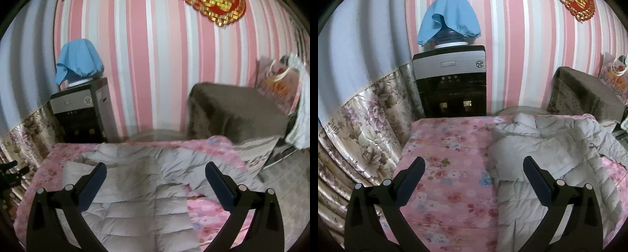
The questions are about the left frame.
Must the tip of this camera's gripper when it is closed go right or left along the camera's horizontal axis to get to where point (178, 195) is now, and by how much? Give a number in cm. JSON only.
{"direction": "right", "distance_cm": 6.2}

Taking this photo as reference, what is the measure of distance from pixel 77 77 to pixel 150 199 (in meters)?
0.80

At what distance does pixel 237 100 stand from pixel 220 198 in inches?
29.27

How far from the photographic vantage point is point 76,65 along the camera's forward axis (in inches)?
20.99

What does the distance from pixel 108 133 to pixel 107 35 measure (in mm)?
751

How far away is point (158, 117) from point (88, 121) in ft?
1.87

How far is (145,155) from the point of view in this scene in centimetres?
43.7

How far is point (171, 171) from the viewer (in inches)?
14.01

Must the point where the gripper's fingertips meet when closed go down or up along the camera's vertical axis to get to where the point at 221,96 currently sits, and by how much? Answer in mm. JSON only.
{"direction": "up", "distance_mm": 220}

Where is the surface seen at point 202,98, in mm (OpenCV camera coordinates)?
(296, -179, 696)

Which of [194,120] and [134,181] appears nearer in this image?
[134,181]

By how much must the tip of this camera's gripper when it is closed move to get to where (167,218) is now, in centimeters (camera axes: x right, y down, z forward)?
(2.7, 18.9, 9.9)

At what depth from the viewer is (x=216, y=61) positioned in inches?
29.88

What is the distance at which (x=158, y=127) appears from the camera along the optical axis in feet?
3.49

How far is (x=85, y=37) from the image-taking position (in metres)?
0.61

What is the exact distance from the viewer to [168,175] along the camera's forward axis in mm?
350

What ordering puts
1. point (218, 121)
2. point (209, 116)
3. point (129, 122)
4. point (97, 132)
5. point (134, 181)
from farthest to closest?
point (129, 122) → point (97, 132) → point (209, 116) → point (218, 121) → point (134, 181)

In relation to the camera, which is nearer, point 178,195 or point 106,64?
point 178,195

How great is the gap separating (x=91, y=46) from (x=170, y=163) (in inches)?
32.67

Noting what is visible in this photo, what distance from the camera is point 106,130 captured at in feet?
2.54

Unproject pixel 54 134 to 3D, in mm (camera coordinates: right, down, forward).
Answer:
(-757, 56, 653)

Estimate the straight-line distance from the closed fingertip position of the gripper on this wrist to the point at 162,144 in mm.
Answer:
430

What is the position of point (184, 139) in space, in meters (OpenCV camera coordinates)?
(0.248, 0.104, 0.998)

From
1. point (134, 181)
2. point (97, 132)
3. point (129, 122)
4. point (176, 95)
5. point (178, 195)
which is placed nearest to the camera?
point (178, 195)

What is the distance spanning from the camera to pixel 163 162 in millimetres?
377

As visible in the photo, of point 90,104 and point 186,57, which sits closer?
point 90,104

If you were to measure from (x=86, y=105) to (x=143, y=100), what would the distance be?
46.2 cm
